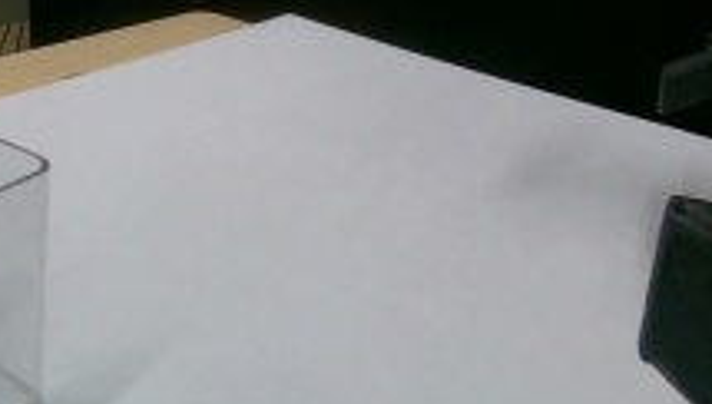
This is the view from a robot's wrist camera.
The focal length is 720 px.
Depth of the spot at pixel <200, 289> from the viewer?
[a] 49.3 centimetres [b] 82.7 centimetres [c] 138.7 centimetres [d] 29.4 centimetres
d

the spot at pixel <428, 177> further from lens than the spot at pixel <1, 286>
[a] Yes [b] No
a

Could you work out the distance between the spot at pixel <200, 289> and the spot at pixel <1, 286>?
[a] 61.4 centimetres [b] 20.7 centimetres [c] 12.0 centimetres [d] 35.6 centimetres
c

